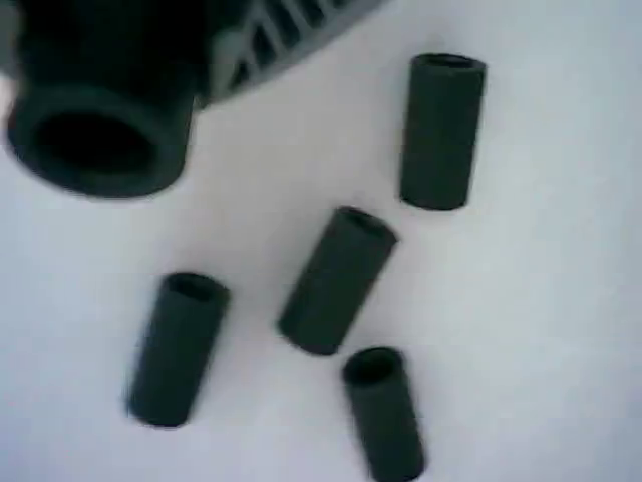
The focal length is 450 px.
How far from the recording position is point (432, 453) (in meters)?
0.200

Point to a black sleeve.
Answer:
(98, 136)
